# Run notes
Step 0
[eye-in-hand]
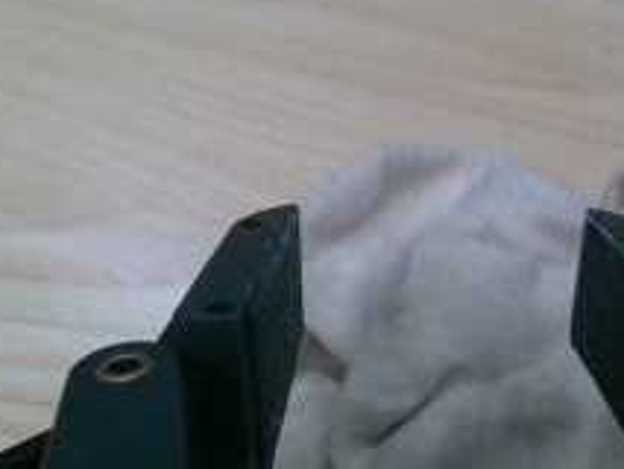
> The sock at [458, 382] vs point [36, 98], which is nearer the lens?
That's the sock at [458, 382].
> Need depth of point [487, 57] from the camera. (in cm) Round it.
Approximately 21 cm.
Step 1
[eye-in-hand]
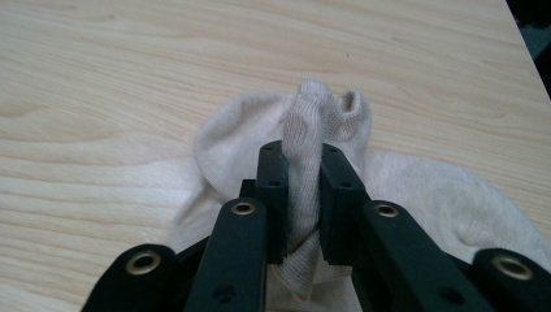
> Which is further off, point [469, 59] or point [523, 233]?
Point [469, 59] is further away.
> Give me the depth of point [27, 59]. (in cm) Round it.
18 cm from the camera.
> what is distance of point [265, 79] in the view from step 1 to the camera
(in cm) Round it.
Estimated at 19 cm.
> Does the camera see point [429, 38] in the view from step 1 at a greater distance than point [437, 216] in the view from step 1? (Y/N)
Y
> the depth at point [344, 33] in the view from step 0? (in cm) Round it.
21 cm from the camera.
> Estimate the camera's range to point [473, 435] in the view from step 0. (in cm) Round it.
The depth is 11 cm.
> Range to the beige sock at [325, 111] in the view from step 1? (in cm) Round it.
It's 11 cm away.
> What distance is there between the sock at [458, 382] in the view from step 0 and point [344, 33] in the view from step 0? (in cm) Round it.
The distance is about 14 cm.
